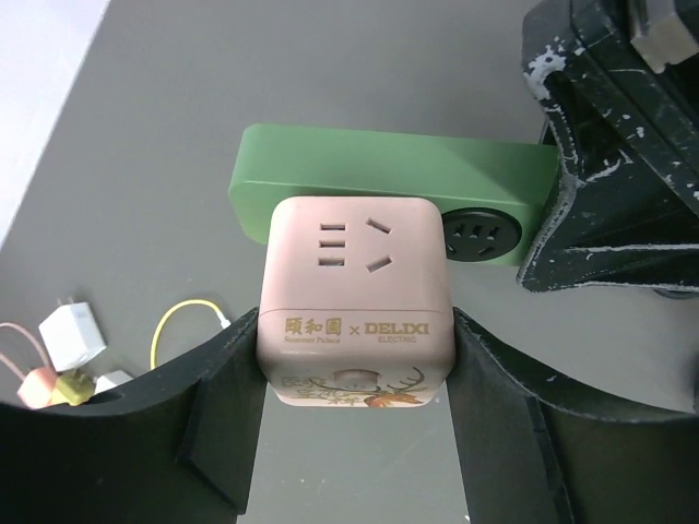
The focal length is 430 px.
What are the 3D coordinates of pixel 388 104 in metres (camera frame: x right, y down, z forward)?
(0.025, -0.120, 0.322)

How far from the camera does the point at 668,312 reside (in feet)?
0.836

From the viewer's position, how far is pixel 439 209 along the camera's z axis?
0.493 feet

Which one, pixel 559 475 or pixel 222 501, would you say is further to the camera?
pixel 222 501

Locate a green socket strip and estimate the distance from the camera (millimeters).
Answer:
(327, 175), 147 millimeters

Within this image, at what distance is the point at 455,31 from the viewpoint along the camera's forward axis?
0.979 feet

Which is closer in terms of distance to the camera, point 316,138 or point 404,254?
point 404,254

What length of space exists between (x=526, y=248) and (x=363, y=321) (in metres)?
0.087

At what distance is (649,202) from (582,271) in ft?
0.148

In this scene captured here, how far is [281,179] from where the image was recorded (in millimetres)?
146

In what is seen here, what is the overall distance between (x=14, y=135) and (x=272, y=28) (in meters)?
0.332

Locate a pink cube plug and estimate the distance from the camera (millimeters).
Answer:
(356, 295), 119 millimeters

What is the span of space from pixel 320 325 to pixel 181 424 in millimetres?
47

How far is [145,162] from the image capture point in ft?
1.413

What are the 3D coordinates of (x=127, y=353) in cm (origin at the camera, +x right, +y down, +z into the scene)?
(-24.6, 9.8, 45.7)

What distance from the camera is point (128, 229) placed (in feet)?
1.466

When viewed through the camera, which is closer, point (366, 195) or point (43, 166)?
point (366, 195)

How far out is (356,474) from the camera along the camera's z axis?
349 millimetres

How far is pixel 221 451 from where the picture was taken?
0.309ft
